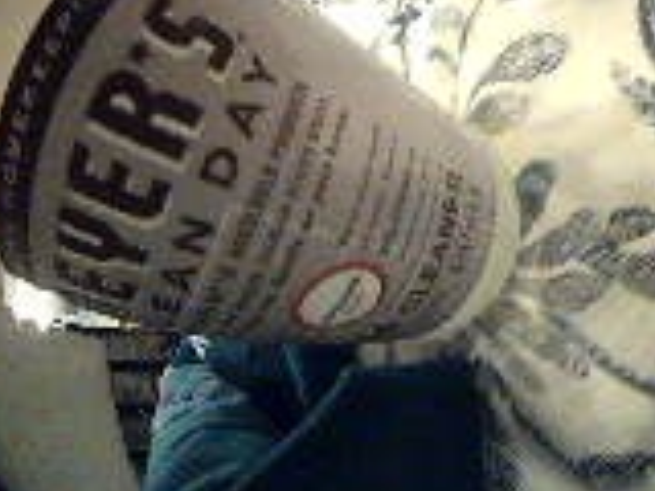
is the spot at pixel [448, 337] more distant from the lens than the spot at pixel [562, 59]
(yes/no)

Yes.

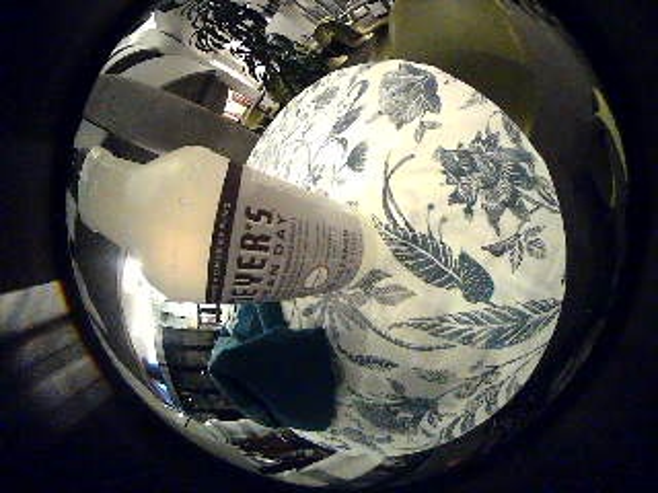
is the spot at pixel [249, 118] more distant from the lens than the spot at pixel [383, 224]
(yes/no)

Yes.

